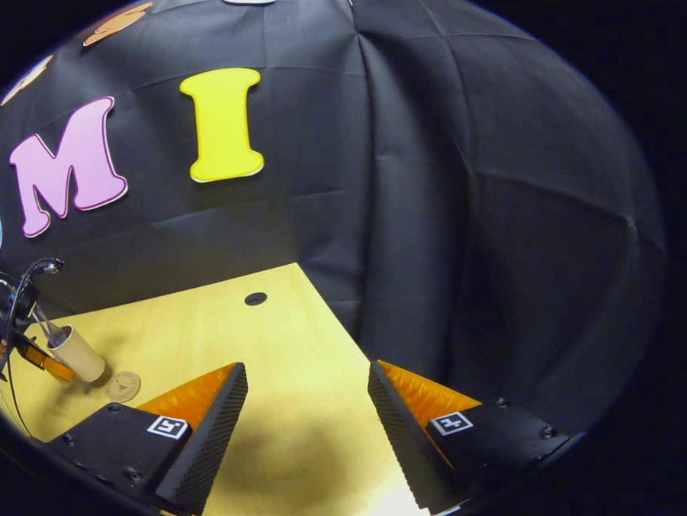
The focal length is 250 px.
[INFO] range to the coaster seen at (123, 386): 23 cm.
[INFO] the point at (262, 140) distance from lens: 45 cm.
[INFO] the point at (216, 367) camera distance: 32 cm.
[INFO] point-to-point distance the point at (235, 145)–the coaster seen at (123, 386): 59 cm.
[INFO] the point at (287, 143) distance to camera: 48 cm.
[INFO] depth reading for the point at (235, 145): 43 cm.
